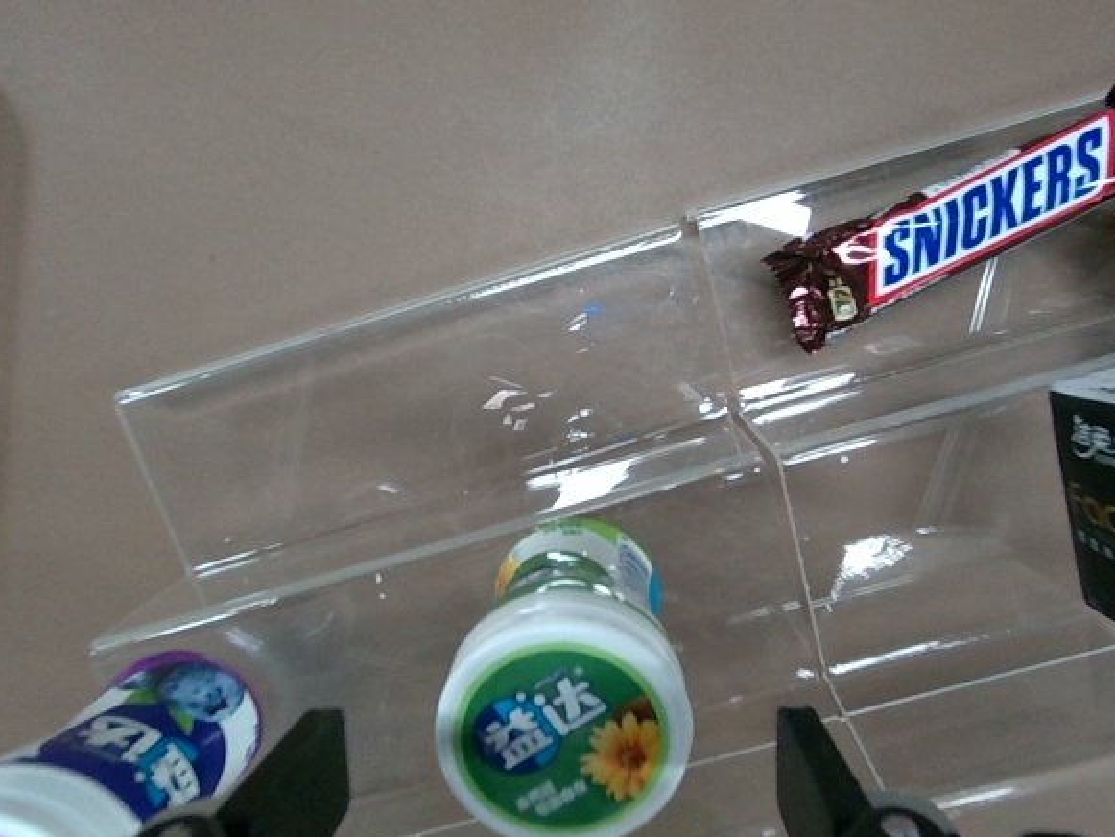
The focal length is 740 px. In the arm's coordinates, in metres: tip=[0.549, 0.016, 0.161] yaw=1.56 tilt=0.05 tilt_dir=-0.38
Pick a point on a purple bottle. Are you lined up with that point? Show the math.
Purple bottle: at (129, 740)
Going straight down, the gripper lands at: (568, 715)
Error right in the image ≈ -0.121 m
Error up in the image ≈ -0.026 m
Image right, in the arm's axes = (cos(yaw), sin(yaw)) = (cos(1.56), sin(1.56)) = (0.011, 1.000)
Image up, in the arm's axes = (-sin(yaw), cos(yaw)) = (-1.000, 0.011)
Move = error right * image right + error up * image up = -0.121 * (0.011, 1.000) + (-0.026) * (-1.000, 0.011) = (0.025, -0.121) m
Target = tip + move = (0.549, 0.016) + (0.025, -0.121) = (0.574, -0.105) m
Length of the move = sqrt(0.025^2 + (-0.121)^2) = 0.124 m
Lined up (within 0.02 m)? 0.124 >= 0.02, so no
